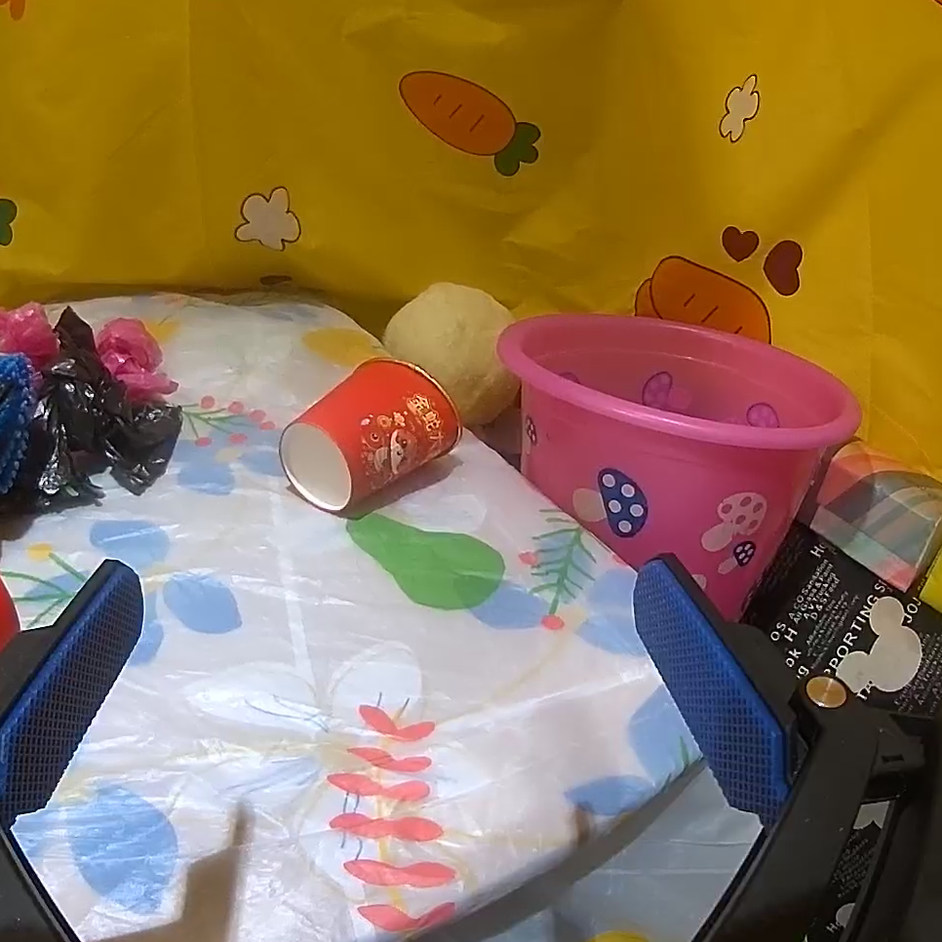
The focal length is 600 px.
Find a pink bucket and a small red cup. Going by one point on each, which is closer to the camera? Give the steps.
Pink bucket: pixel (677, 438), depth ≈ 25.8 cm
Small red cup: pixel (389, 416), depth ≈ 31.8 cm
Comparison: 25.8 < 31.8
Closer to the camera: pink bucket
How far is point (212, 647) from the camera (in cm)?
22.4
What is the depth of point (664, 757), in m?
0.177
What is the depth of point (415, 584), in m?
0.268
